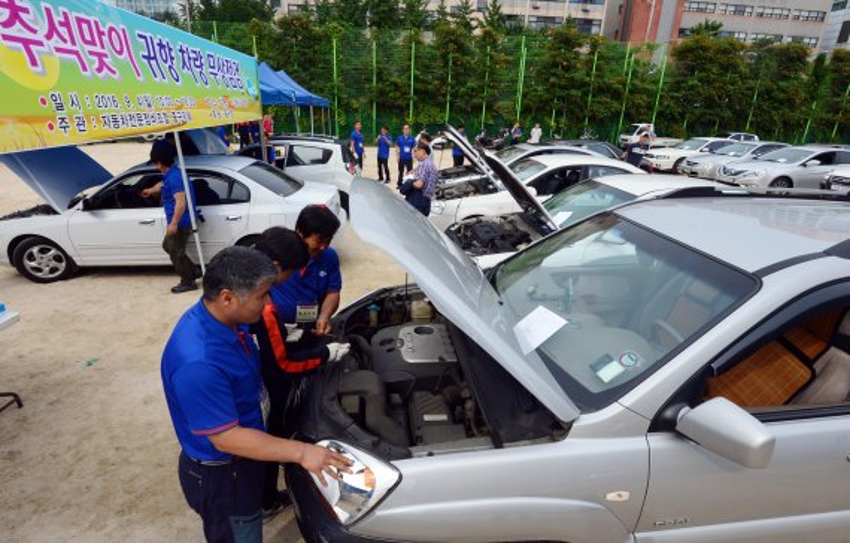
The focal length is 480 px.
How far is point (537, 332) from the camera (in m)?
2.111
